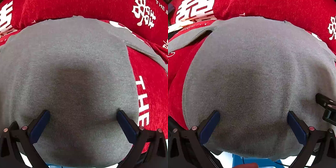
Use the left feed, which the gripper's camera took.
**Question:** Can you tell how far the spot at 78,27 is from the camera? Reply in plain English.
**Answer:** The spot at 78,27 appears at a camera distance of 204 millimeters.

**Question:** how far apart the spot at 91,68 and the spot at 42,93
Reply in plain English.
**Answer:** Straight-line distance, the spot at 91,68 to the spot at 42,93: 89 millimeters.

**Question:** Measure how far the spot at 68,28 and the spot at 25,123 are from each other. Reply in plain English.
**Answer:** A straight line from the spot at 68,28 to the spot at 25,123 would be 260 millimeters long.

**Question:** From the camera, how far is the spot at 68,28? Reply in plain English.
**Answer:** Along the camera's viewing axis, the spot at 68,28 is 197 millimeters out.

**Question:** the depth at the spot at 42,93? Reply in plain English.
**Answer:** Seen from the camera, the spot at 42,93 lies at a depth of 111 millimeters.

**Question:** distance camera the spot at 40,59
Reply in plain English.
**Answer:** The distance from the camera to the spot at 40,59 is 136 millimeters.

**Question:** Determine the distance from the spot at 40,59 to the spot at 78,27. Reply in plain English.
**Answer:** Taking depth into account, the spot at 40,59 and the spot at 78,27 are 164 millimeters apart.

